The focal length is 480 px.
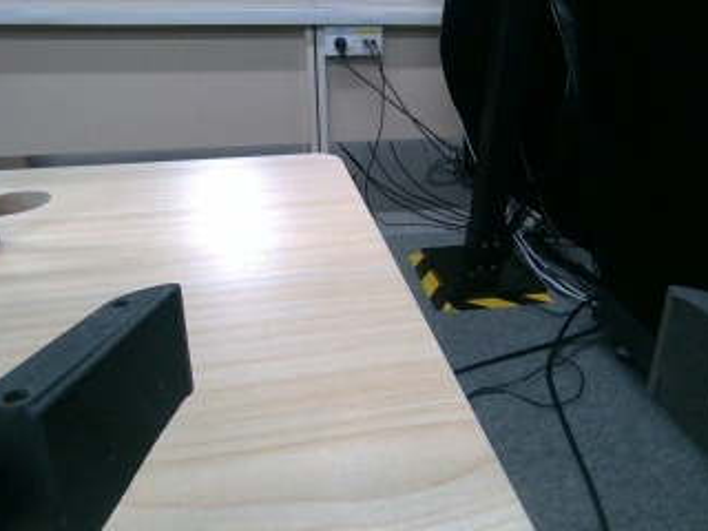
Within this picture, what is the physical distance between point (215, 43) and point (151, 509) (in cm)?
142.9

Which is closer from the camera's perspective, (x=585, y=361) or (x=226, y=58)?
(x=585, y=361)

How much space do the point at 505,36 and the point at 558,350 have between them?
70.5cm

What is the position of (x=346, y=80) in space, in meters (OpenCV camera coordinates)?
(-0.021, -0.545, 1.421)

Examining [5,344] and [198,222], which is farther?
[198,222]

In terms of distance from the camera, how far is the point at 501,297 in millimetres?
1210

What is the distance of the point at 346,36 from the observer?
4.414ft

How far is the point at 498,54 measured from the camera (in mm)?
1054

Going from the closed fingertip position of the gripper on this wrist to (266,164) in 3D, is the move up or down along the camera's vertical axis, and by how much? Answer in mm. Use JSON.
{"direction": "up", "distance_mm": 94}

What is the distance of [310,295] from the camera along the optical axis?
0.239 meters

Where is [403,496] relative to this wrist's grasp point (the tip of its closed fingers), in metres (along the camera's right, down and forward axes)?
(0.001, 0.061, 0.032)

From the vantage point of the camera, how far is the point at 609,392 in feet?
3.122

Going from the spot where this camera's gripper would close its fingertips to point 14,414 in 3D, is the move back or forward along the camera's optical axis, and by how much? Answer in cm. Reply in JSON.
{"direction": "back", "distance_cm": 5.4}

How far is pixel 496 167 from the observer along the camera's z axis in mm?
1149

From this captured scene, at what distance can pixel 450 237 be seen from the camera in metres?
1.561

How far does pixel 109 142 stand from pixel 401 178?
896mm

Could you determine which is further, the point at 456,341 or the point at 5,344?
the point at 456,341

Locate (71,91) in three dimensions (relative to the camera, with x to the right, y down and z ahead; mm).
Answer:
(-793, -490, 1384)

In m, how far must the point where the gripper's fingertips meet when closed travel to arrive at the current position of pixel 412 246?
1.403

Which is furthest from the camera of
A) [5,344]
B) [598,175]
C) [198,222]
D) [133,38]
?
[133,38]

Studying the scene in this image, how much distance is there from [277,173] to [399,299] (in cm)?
19.5

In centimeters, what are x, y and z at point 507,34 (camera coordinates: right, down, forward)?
(33.1, -49.7, 101.7)

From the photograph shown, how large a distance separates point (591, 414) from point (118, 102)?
145.4 cm

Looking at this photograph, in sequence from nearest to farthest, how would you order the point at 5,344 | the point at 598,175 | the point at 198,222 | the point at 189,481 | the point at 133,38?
the point at 189,481 < the point at 5,344 < the point at 198,222 < the point at 598,175 < the point at 133,38

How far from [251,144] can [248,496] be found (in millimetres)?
1451

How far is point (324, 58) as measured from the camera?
4.526ft

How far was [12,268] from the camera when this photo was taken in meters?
0.261
